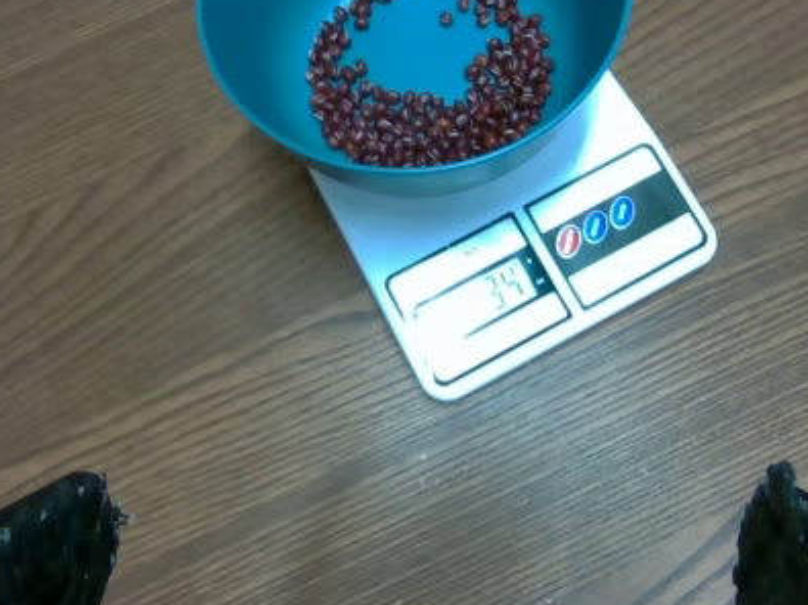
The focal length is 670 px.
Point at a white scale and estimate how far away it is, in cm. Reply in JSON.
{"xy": [502, 264], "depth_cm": 30.3}
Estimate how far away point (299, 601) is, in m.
0.286
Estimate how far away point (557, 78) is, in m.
0.299
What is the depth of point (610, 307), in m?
0.299
